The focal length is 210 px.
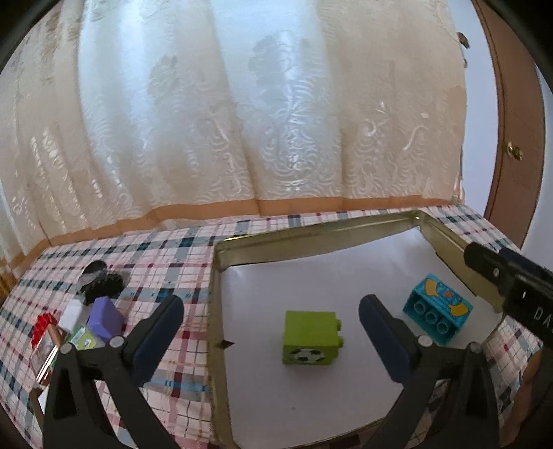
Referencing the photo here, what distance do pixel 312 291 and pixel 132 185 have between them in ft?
1.11

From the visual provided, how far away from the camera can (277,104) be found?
10.10 inches

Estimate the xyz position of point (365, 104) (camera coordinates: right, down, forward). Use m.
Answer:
(0.149, -0.207, 0.260)

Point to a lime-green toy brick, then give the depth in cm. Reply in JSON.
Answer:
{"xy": [311, 337], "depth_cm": 13.1}

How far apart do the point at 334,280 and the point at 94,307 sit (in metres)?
0.26

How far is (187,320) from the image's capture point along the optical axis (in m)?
0.19

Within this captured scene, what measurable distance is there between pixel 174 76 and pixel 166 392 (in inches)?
14.83

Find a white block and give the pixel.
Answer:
[71,313]

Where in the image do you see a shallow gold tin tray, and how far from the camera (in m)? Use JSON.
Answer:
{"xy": [311, 232], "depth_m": 0.240}

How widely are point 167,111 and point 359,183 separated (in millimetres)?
342

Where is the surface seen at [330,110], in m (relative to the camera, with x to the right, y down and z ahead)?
(0.088, -0.185, 0.260)

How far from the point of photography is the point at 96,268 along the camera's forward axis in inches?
8.13

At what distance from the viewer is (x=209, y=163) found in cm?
30.6

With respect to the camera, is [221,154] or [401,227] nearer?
[401,227]

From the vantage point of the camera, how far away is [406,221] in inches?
10.17

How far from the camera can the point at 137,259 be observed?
284 millimetres

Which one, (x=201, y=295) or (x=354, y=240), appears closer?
(x=201, y=295)

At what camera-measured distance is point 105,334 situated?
143 millimetres

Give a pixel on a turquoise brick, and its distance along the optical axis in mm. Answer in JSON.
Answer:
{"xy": [437, 307], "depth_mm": 131}

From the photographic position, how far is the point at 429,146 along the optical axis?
0.28 m

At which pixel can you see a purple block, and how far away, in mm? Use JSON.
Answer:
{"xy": [104, 318], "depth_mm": 148}
